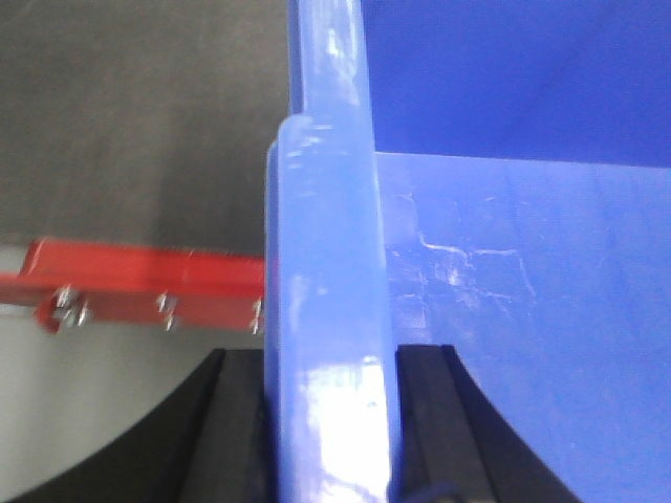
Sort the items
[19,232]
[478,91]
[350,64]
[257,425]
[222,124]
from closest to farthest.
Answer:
[257,425]
[350,64]
[478,91]
[19,232]
[222,124]

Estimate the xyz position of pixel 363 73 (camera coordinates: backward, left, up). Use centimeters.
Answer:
(-12.2, -0.9, 3.6)

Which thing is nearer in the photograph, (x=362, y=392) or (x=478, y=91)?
(x=362, y=392)

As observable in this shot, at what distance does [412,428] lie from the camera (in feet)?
0.27

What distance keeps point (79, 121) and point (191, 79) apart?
0.418 feet

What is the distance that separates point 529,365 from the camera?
27.9cm

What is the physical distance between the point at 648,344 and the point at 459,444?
27.3 centimetres

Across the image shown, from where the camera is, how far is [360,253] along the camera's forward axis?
9.5 cm

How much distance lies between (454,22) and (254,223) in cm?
31.1

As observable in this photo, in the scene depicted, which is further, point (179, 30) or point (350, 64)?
point (179, 30)

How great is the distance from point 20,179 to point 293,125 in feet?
1.55

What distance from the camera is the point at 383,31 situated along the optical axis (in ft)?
0.74

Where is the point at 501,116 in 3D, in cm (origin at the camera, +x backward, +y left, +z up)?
(-28.9, -9.9, 6.2)

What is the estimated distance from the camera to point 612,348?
29.0 cm

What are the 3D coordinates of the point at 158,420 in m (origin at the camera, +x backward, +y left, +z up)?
(-0.082, 0.026, -0.030)

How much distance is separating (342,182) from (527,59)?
0.608 feet

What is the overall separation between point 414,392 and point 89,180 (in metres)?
0.48

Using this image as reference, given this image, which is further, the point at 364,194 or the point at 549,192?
the point at 549,192

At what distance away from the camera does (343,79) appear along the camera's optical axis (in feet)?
0.39

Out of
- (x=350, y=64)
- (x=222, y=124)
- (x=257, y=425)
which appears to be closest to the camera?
(x=257, y=425)

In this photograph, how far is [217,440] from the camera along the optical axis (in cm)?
8.1

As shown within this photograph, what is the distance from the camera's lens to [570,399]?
0.907 feet

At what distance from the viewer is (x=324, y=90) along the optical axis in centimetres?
11.8
